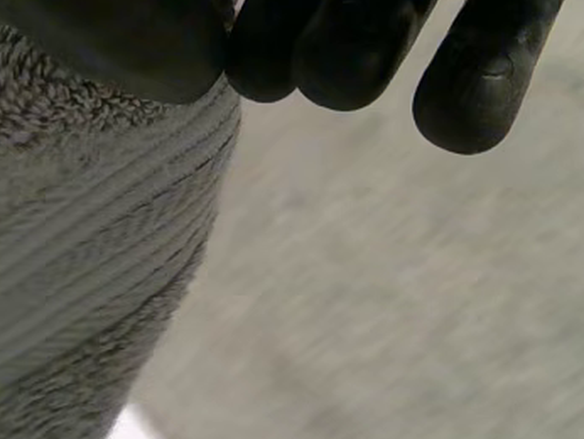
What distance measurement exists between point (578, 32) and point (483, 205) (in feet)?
0.623

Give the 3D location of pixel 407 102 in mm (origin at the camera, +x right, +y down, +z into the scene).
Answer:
(118, -120, 678)

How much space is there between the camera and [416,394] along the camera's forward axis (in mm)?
684

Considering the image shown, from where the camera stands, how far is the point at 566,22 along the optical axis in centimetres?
64.5

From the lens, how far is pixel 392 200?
684mm

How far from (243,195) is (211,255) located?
75 mm

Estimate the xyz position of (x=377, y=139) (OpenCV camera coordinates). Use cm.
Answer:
(8.7, -8.3, 68.6)

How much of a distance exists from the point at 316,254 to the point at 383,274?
72 mm

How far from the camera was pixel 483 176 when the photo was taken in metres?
0.665

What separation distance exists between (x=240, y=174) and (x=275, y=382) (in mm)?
221

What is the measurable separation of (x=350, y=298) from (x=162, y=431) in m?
0.254

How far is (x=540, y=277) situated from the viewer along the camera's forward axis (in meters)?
0.657

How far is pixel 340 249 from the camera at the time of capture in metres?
0.697

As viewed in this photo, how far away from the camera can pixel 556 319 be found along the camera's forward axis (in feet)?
2.149

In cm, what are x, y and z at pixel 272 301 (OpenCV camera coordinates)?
(-2.1, 8.5, 71.2)

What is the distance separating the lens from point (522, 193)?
2.160 feet

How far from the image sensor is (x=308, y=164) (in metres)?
0.701

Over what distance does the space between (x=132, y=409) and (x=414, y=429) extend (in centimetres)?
30.1
